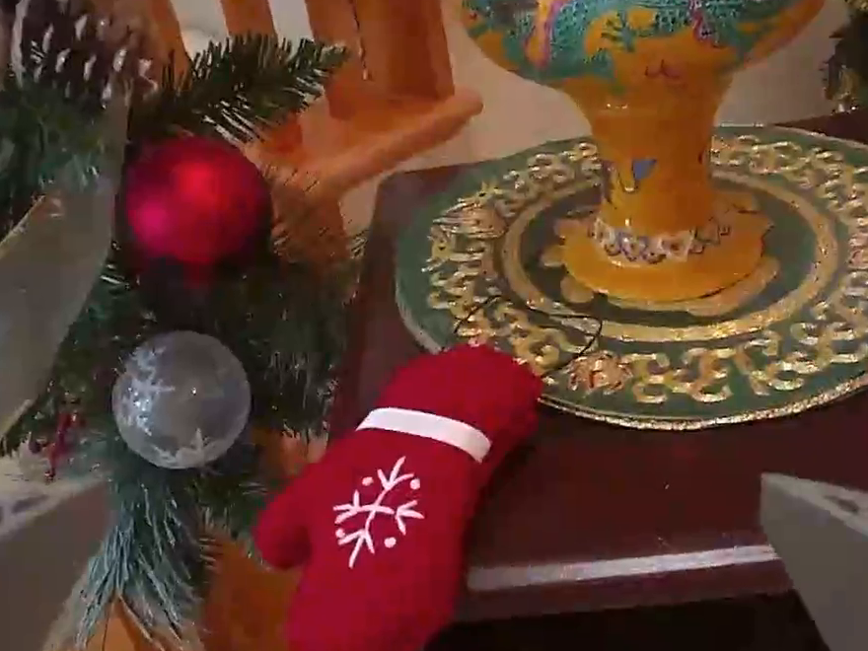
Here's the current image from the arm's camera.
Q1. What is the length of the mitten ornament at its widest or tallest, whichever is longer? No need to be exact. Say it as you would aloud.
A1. One hundred twenty-two millimetres

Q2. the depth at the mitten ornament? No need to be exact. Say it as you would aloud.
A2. Two hundred ninety-eight millimetres

